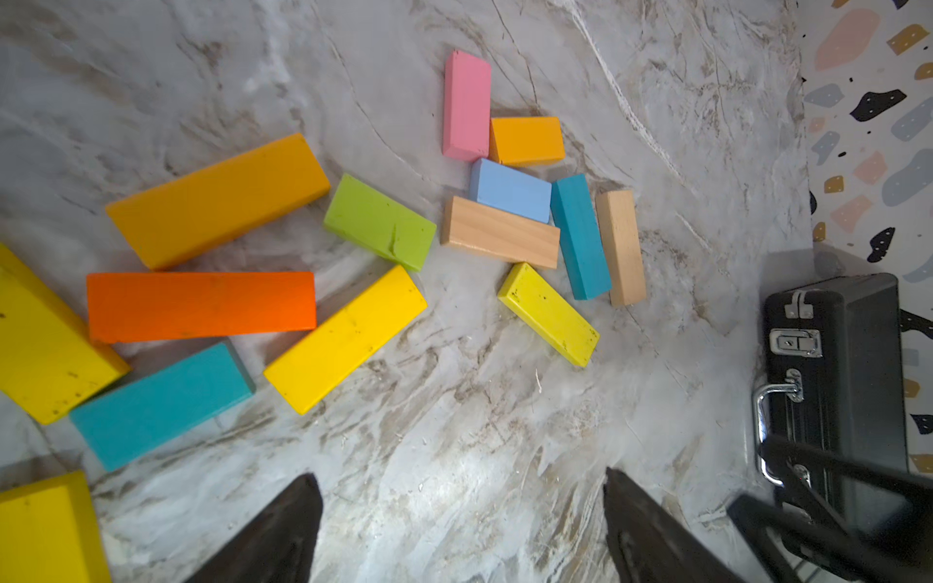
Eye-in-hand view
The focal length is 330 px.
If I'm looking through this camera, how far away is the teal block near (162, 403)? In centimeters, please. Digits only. 15
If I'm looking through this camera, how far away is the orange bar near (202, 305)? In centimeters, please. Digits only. 16
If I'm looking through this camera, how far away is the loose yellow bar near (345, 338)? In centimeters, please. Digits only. 18
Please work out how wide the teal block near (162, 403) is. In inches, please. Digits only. 1
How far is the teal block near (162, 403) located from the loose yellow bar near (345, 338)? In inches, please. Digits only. 3
